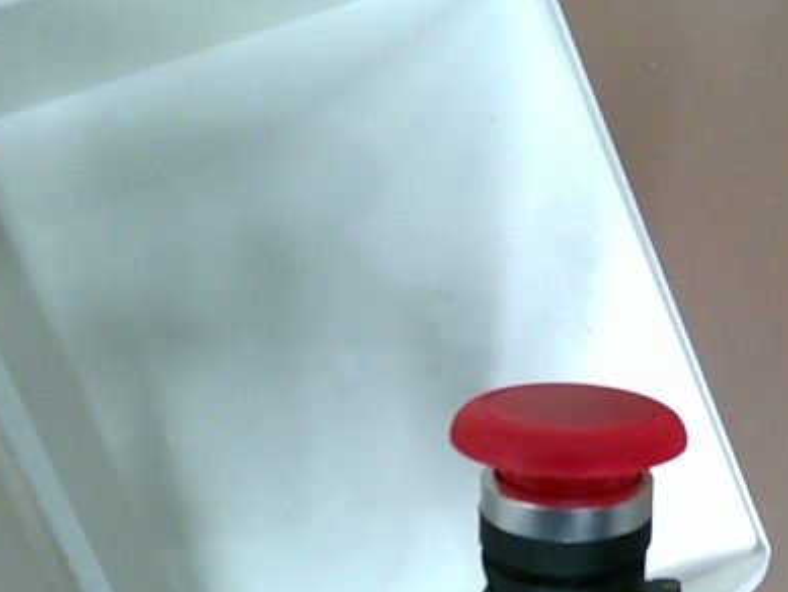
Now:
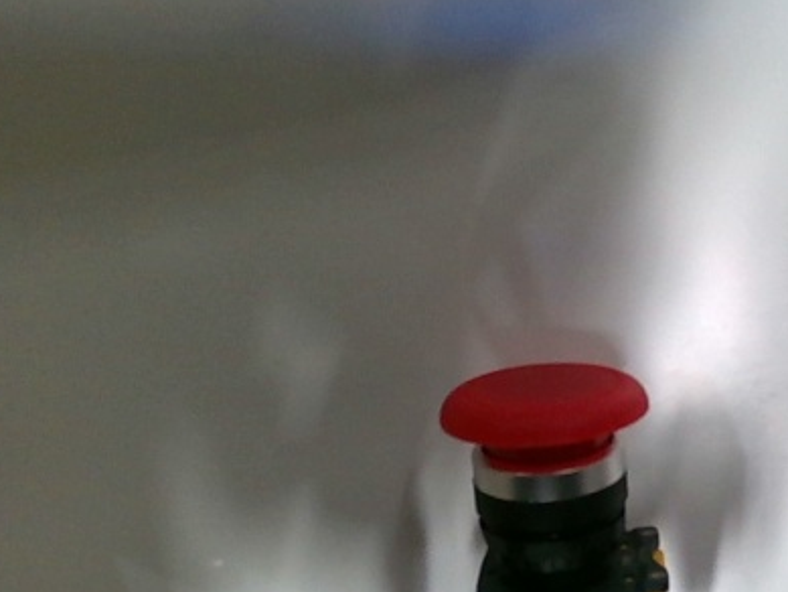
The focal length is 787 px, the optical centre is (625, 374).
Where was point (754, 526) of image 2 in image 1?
[496, 362]
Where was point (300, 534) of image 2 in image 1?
[219, 416]
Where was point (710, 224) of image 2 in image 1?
[430, 190]
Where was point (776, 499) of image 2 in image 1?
[506, 343]
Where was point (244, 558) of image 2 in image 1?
[186, 439]
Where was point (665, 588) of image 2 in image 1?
moved
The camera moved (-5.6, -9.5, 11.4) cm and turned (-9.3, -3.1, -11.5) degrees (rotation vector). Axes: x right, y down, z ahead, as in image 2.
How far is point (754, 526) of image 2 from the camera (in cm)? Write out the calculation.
In image 1: (496, 362)
Lens distortion: small
Corrected for the turn = (496, 362) rotated by (9.3, 3.1, 11.5) degrees = (555, 212)
Disparity in y = 212 − 526 = -314 px
Pixels from centre = 212 − 374 = -162 px
Depth = (focal length × move down − pixels from centre × move ahead) / disparity = (787 × (-9.5) − (-162) × 11.4) / (-314) = (-7476.5 − (-1846.8)) / (-314) = -5629.7 / (-314) = 17.9 cm
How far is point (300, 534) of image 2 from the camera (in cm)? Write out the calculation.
In image 1: (219, 416)
Lens distortion: small
Corrected for the turn = (219, 416) rotated by (9.3, 3.1, 11.5) degrees = (279, 212)
Disparity in y = 212 − 534 = -322 px
Pixels from centre = 212 − 374 = -162 px
Depth = (focal length × move down − pixels from centre × move ahead) / disparity = (787 × (-9.5) − (-162) × 11.4) / (-322) = (-7476.5 − (-1846.8)) / (-322) = -5629.7 / (-322) = 17.5 cm
